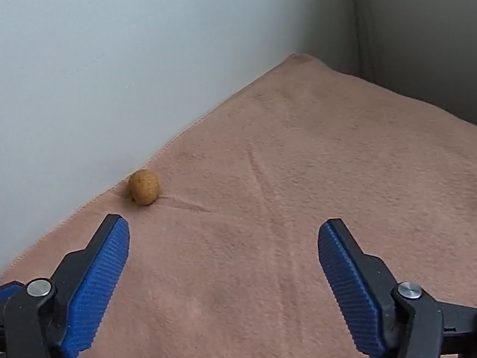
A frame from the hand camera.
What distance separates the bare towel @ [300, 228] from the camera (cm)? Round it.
22 centimetres

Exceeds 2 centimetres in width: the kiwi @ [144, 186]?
Yes

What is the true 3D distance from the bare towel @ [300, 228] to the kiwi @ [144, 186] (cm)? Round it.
13 centimetres

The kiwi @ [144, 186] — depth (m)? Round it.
0.28 metres

